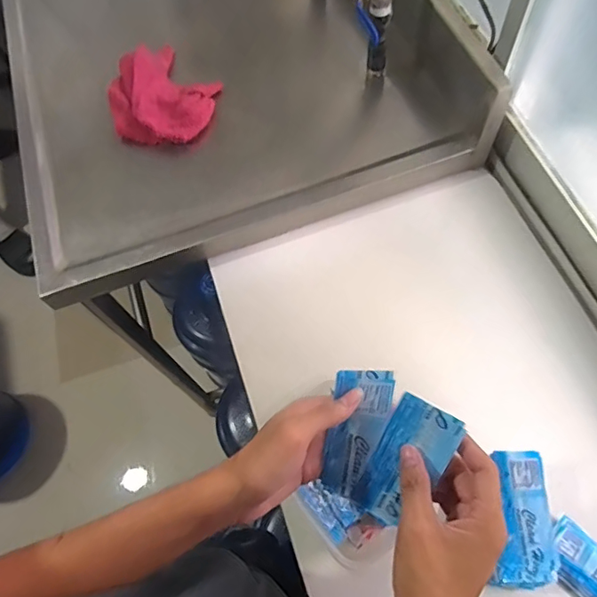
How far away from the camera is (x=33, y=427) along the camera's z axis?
4.638 feet

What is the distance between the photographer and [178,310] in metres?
1.17

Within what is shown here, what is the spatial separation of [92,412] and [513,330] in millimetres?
1315

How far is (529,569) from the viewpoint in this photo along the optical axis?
18.11 inches

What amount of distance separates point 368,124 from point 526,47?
10.29 inches

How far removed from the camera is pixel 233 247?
26.30 inches

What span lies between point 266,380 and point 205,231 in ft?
0.69

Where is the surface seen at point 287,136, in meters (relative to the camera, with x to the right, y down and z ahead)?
(-0.016, -0.231, 0.708)

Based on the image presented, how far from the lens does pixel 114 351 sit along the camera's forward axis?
1529 millimetres

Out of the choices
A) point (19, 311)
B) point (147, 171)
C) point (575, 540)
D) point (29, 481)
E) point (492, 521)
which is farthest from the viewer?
point (19, 311)

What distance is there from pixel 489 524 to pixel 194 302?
93.0cm

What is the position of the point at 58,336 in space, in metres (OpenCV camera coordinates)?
(-0.750, 0.118, 1.548)

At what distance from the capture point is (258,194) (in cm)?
66.3

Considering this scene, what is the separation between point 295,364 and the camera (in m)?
0.62

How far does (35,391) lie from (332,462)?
1353 mm

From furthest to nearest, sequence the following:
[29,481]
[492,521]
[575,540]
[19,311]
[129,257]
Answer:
[19,311] → [29,481] → [129,257] → [575,540] → [492,521]

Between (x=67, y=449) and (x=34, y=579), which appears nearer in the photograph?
(x=34, y=579)

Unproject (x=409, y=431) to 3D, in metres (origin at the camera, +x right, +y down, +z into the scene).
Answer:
(0.082, 0.098, 0.365)

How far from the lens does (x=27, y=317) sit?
1.58 metres

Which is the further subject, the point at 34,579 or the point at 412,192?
the point at 412,192

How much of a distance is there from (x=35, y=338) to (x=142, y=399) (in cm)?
37.8

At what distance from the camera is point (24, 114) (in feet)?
2.50

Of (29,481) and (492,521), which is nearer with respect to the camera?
(492,521)
